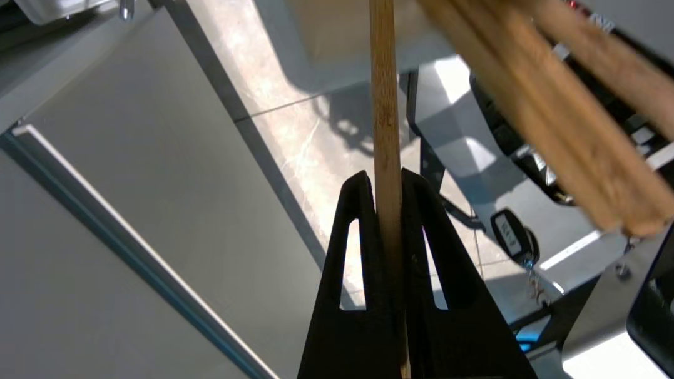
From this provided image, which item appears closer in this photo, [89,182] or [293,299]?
[89,182]

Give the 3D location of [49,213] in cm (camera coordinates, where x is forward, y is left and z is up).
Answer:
(33.4, 23.3, -2.0)

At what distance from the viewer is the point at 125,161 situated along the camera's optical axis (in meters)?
0.429

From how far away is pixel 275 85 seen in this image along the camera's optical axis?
0.773m

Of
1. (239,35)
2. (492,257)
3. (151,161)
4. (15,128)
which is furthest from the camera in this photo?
(492,257)

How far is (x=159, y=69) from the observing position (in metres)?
0.539

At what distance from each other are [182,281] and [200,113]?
10.20 inches

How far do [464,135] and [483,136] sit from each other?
26 mm

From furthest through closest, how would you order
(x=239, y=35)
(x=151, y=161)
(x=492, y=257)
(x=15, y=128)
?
(x=492, y=257), (x=239, y=35), (x=151, y=161), (x=15, y=128)

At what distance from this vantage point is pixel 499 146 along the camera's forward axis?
55.5 centimetres

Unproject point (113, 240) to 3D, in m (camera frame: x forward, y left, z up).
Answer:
(0.384, 0.210, -0.048)

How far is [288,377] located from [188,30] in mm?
589

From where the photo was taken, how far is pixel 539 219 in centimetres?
62.8

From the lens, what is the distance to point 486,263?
3.657ft

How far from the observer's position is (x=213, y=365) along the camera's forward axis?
18.55 inches

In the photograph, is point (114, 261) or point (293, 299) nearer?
point (114, 261)

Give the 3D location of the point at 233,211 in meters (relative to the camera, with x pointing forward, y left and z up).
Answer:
(0.612, 0.157, -0.033)

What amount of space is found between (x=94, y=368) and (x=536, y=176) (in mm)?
594

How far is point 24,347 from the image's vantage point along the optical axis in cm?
28.5

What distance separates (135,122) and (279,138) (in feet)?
1.336

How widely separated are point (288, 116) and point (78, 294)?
549mm

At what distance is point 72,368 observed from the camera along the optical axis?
312mm
